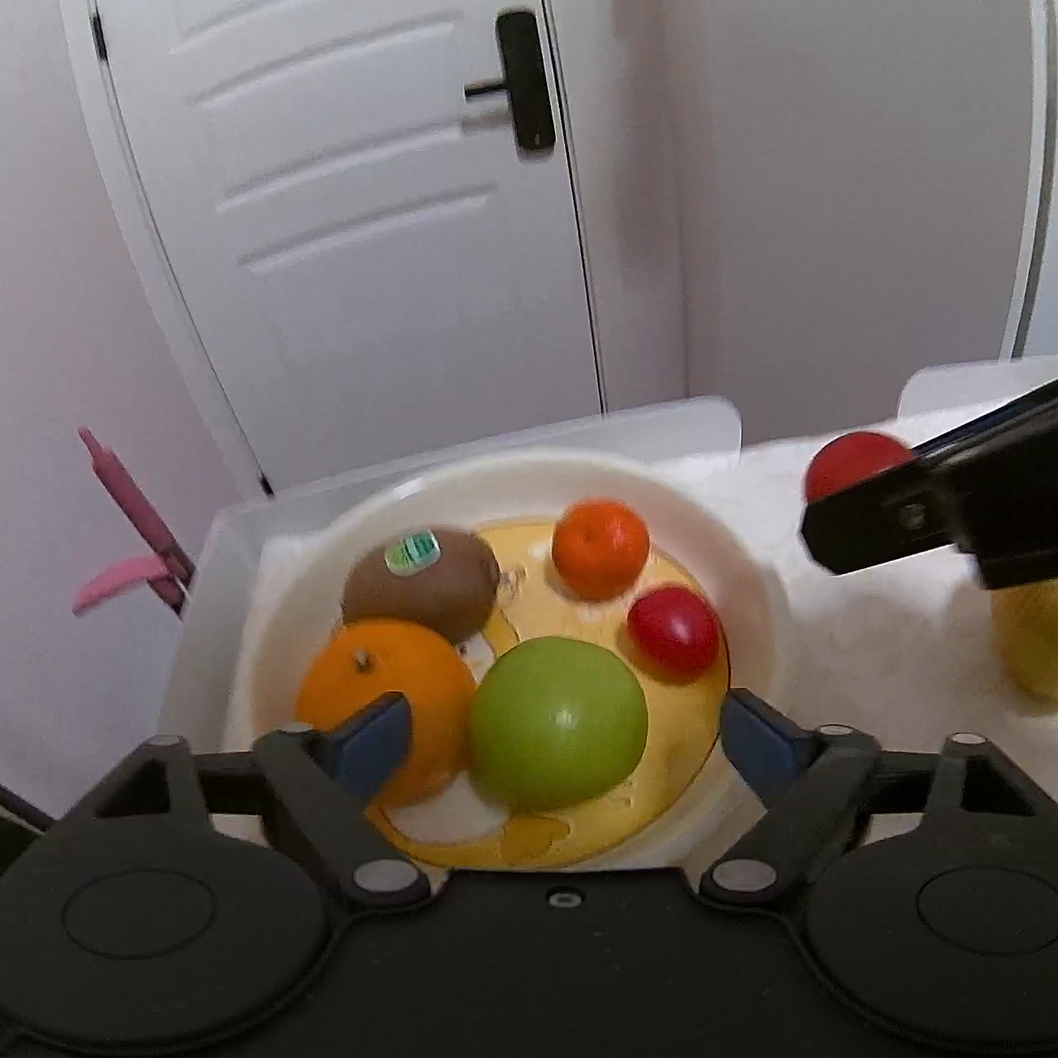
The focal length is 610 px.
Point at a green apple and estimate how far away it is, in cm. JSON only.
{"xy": [558, 719], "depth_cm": 15.2}
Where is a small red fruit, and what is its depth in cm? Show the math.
Pixel: (672, 633)
Edges: (643, 595), (711, 663)
Size in the image = sqrt((711 - 643)^2 + (663 - 595)^2) = 96 px
True size ≈ 3.4 cm
Depth = focal length * true size / size in the image = 610 * 3.4 / 96 = 21.6 cm
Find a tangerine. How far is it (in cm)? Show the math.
Pixel: (600, 548)
Edges: (600, 498), (600, 603)
Size in the image = 603 - 498 = 105 px
True size ≈ 4.1 cm
Depth = focal length * true size / size in the image = 610 * 4.1 / 105 = 23.8 cm
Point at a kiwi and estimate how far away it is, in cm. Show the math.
Pixel: (421, 587)
Edges: (353, 566), (497, 595)
Size in the image = sqrt((497 - 353)^2 + (595 - 566)^2) = 147 px
True size ≈ 5.6 cm
Depth = focal length * true size / size in the image = 610 * 5.6 / 147 = 23.2 cm
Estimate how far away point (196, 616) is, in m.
0.227
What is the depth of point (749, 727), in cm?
12.0
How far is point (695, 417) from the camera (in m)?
0.286
